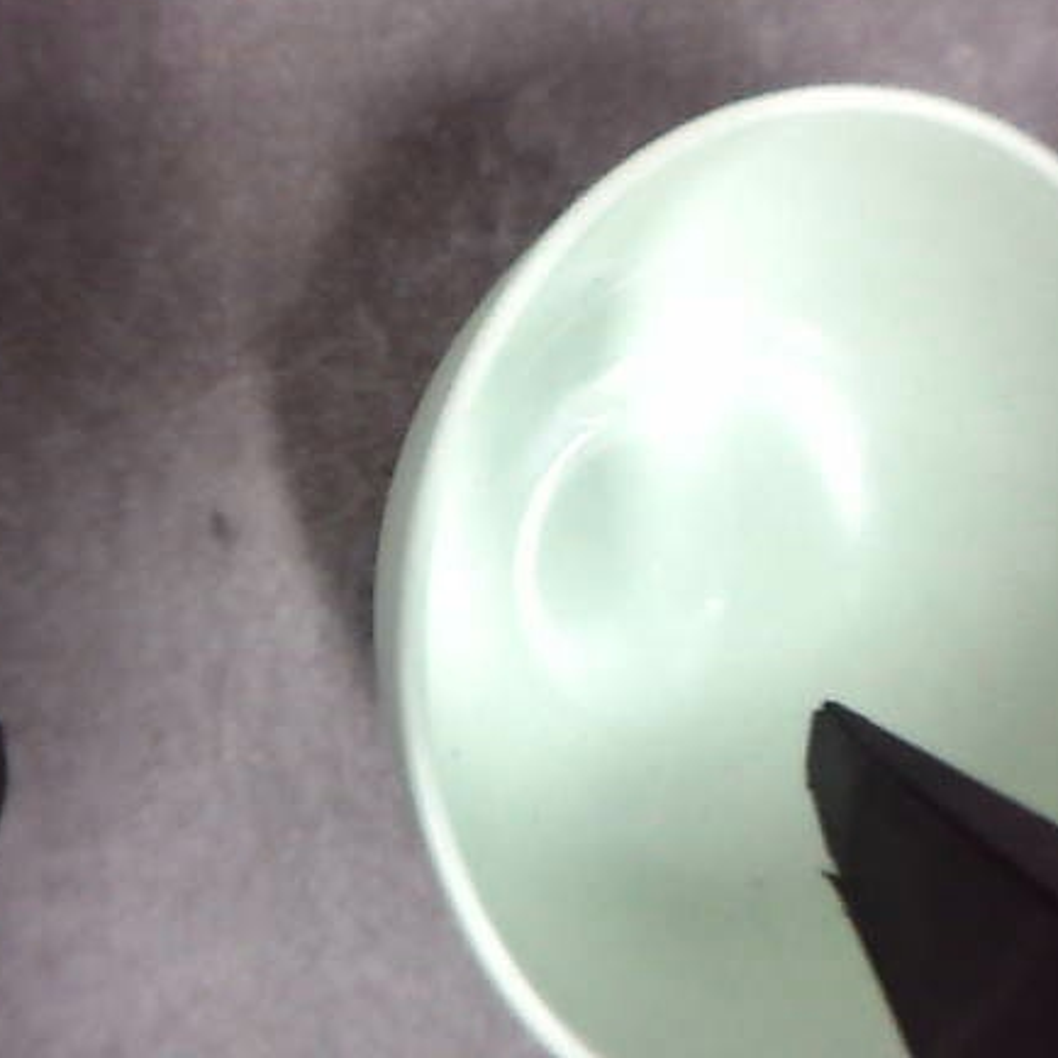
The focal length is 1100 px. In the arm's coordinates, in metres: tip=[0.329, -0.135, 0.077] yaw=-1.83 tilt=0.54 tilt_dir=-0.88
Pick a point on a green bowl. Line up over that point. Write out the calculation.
Green bowl: at (800, 425)
Going straight down, the gripper lands at: (417, 739)
Offset right in the picture ≈ 0.090 m
Offset up in the picture ≈ 0.043 m
Picture right, in the arm's axes = (cos(yaw), sin(yaw)) = (cos(-1.83), sin(-1.83)) = (-0.256, -0.967)
Picture up, in the arm's axes = (-sin(yaw), cos(yaw)) = (0.967, -0.256)
Move = offset right * picture right + offset up * picture up = 0.090 * (-0.256, -0.967) + 0.043 * (0.967, -0.256) = (0.019, -0.098) m
Target = tip + move = (0.329, -0.135) + (0.019, -0.098) = (0.348, -0.233) m
Length of the move = sqrt(0.019^2 + (-0.098)^2) = 0.100 m
Lined up before the move (within 0.02 m)? 0.100 >= 0.02, so no
